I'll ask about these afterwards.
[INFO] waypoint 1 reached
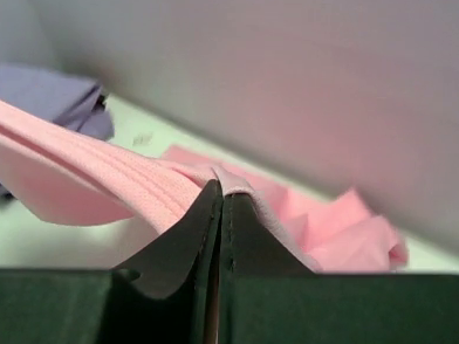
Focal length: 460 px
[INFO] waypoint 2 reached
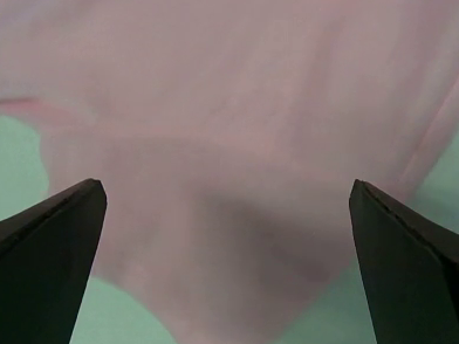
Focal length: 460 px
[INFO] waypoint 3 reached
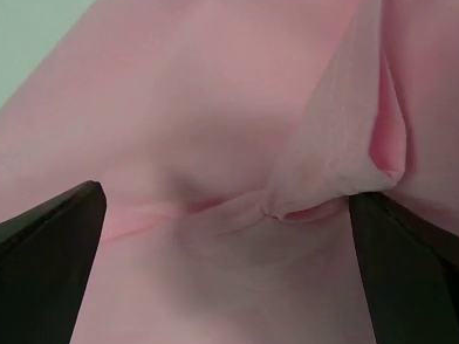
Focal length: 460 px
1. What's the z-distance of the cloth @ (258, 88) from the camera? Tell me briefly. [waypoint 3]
Looking through the camera, the cloth @ (258, 88) is about 17.1cm away.
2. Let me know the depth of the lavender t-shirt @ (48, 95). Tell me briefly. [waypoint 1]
The depth of the lavender t-shirt @ (48, 95) is 73.6cm.
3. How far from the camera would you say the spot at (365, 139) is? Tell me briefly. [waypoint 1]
Measured from the camera, the spot at (365, 139) is 49.6cm away.
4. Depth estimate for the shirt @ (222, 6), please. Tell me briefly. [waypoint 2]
The range from the camera to the shirt @ (222, 6) is 20.4cm.
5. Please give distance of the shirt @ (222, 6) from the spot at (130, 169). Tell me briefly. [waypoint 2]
The shirt @ (222, 6) and the spot at (130, 169) are 9.5cm apart.
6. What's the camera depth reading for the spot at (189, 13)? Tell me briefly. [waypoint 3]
The depth of the spot at (189, 13) is 17.9cm.
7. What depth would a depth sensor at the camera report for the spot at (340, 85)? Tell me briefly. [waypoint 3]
The estimated depth of the spot at (340, 85) from the camera is 14.5cm.
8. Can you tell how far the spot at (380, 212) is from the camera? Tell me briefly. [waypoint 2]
Seen from the camera, the spot at (380, 212) lies at a depth of 12.1cm.
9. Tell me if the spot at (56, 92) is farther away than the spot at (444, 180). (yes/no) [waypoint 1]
Yes.
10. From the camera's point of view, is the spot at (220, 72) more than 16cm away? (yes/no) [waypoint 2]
Yes.
